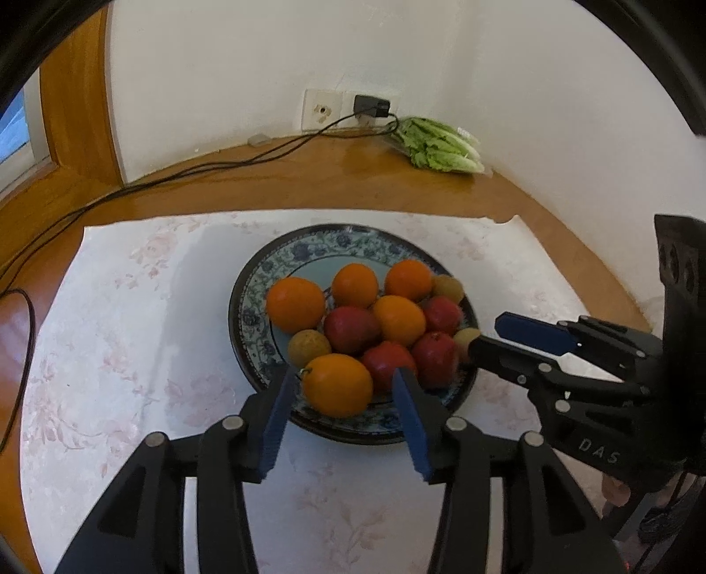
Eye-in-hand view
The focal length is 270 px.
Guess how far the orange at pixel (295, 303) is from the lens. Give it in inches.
6.0 inches

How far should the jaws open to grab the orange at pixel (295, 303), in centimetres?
3.5 centimetres

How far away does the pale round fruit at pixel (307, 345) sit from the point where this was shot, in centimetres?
14.6 centimetres

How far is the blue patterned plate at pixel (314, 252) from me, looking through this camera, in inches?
8.5 inches

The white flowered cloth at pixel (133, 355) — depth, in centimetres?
14.2 centimetres

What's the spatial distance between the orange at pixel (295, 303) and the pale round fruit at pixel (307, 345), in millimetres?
25 millimetres

